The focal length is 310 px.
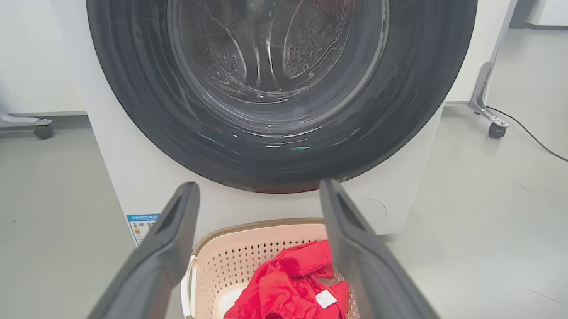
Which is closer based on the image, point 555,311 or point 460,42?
point 460,42

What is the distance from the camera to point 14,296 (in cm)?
52.8

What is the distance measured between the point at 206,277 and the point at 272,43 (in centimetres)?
38.1

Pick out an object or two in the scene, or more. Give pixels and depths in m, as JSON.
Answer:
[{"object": "drum", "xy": [280, 28], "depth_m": 0.447}]

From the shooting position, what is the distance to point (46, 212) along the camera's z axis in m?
0.70

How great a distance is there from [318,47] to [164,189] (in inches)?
13.61

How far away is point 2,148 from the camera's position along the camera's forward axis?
916 mm

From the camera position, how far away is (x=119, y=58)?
369 millimetres

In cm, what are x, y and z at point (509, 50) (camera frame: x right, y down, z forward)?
(149.1, -72.5, 212.3)

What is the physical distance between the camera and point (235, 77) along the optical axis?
47.8 centimetres

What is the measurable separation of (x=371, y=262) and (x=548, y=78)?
2128 millimetres

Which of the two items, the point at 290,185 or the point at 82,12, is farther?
the point at 290,185

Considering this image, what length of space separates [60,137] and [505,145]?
4.884 ft

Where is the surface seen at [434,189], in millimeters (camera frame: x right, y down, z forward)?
(389, 78, 859)

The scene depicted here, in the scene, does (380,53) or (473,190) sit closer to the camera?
(380,53)

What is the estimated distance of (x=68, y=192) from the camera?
0.76 metres

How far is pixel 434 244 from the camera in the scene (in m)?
0.70

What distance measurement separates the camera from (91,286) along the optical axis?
1.836ft
